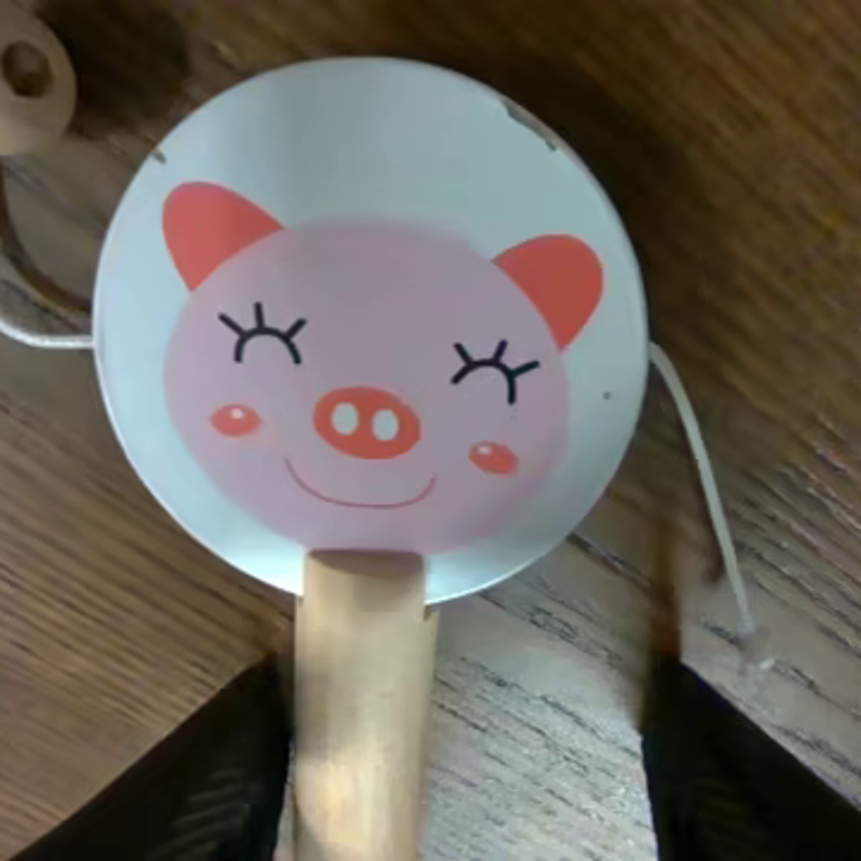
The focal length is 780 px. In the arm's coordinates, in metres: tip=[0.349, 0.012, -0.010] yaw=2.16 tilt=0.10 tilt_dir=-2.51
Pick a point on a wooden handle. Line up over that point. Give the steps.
Wooden handle: at (364, 649)
Where the gripper would land: (464, 704)
Error right in the picture ≈ -0.009 m
Error up in the picture ≈ 0.018 m
Picture right, in the arm's axes = (cos(yaw), sin(yaw)) = (cos(2.16), sin(2.16)) = (-0.556, 0.831)
Picture up, in the arm's axes = (-sin(yaw), cos(yaw)) = (-0.831, -0.556)
Move = error right × picture right + error up × picture up = -0.009 × (-0.556, 0.831) + 0.018 × (-0.831, -0.556) = (-0.010, -0.017) m
New position = tip + move = (0.349, 0.012) + (-0.010, -0.017) = (0.339, -0.005) m
Distance to move = √((-0.010)² + (-0.017)²) = 0.01972 m
Lined up to begin with (within 0.02 m)? 0.01972 < 0.02, so yes
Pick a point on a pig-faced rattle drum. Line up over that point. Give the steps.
Pig-faced rattle drum: at (369, 338)
Where the gripper would land: (464, 704)
Error right in the picture ≈ -0.009 m
Error up in the picture ≈ 0.049 m
Picture right, in the arm's axes = (cos(yaw), sin(yaw)) = (cos(2.16), sin(2.16)) = (-0.556, 0.831)
Picture up, in the arm's axes = (-sin(yaw), cos(yaw)) = (-0.831, -0.556)
Move = error right × picture right + error up × picture up = -0.009 × (-0.556, 0.831) + 0.049 × (-0.831, -0.556) = (-0.036, -0.035) m
New position = tip + move = (0.349, 0.012) + (-0.036, -0.035) = (0.313, -0.023) m
Distance to move = √((-0.036)² + (-0.035)²) = 0.050 m
Lined up to begin with (within 0.02 m)? 0.050 ≥ 0.02, so no
